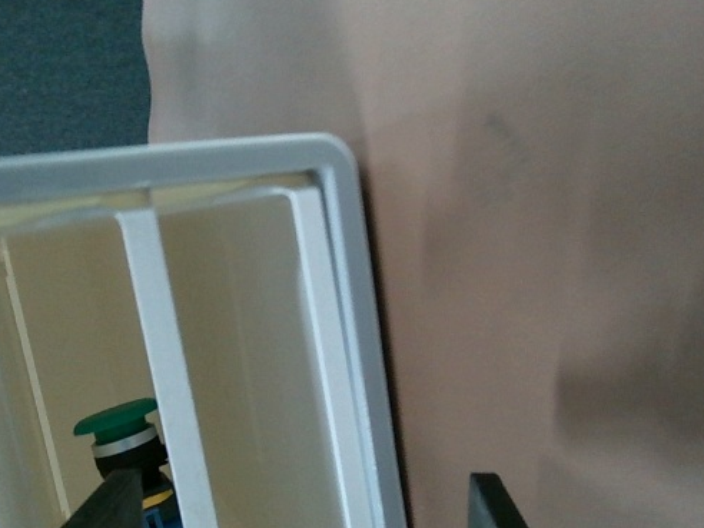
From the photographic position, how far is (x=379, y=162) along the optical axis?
220mm

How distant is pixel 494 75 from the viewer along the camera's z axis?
0.16m

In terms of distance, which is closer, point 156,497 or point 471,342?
point 471,342

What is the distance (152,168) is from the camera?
0.601 feet

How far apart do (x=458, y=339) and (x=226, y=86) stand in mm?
245

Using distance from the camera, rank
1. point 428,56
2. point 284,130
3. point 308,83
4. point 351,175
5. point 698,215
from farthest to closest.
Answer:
point 284,130 → point 308,83 → point 351,175 → point 428,56 → point 698,215

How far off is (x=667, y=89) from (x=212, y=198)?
6.03 inches

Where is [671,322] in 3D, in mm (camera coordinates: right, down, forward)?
(73, 14, 127)

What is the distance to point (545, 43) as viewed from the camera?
5.75 inches

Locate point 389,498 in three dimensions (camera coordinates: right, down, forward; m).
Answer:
(0.016, 0.099, 0.229)

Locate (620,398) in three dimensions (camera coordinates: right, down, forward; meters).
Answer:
(0.069, 0.035, 0.141)

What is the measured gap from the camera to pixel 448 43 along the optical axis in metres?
0.18

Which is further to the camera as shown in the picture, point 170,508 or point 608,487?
point 170,508

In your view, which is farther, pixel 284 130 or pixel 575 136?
pixel 284 130

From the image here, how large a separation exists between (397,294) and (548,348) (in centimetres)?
7.6

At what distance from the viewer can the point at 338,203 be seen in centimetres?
21.7

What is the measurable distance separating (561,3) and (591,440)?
4.49 inches

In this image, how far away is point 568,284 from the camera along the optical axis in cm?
15.0

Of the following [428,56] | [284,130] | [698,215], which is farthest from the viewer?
[284,130]

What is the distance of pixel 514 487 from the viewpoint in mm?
180

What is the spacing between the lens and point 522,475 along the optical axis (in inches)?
6.90

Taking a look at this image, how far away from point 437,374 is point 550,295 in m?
0.07

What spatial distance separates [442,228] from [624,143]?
0.234 feet
